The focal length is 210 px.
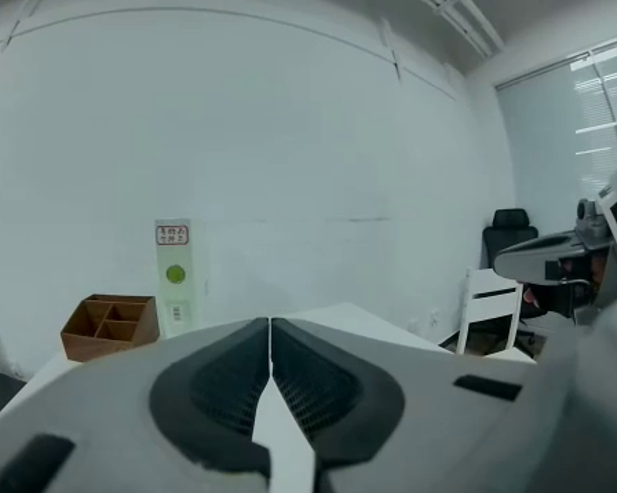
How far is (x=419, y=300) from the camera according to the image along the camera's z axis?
1.355 m

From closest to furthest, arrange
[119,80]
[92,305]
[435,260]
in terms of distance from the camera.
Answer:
[92,305] → [119,80] → [435,260]

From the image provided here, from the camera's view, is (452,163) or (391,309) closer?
(391,309)

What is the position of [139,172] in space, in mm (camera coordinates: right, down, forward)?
(-615, -261, 574)

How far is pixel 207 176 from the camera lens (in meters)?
0.695

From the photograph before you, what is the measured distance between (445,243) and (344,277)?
0.943 m

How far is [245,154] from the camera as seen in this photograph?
75.4cm

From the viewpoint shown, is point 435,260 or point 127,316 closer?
point 127,316

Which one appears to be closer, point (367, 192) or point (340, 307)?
point (340, 307)

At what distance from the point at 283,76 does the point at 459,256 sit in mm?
1791

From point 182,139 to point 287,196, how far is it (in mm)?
487

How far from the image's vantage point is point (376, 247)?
1.114 meters

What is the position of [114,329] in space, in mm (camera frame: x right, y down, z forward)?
(-432, 215, 347)

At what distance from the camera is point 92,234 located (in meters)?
0.517

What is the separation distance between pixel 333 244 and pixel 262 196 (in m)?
0.402

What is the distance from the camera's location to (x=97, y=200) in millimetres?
510

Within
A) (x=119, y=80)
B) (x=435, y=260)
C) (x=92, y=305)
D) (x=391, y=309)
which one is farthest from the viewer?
(x=435, y=260)

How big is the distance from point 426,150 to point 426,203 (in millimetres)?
367

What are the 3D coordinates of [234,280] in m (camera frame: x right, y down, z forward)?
(-0.287, 0.140, 0.790)

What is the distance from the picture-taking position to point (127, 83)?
1.573ft

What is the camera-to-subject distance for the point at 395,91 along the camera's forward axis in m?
1.138

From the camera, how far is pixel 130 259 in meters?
0.597

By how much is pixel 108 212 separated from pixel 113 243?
11.7 cm
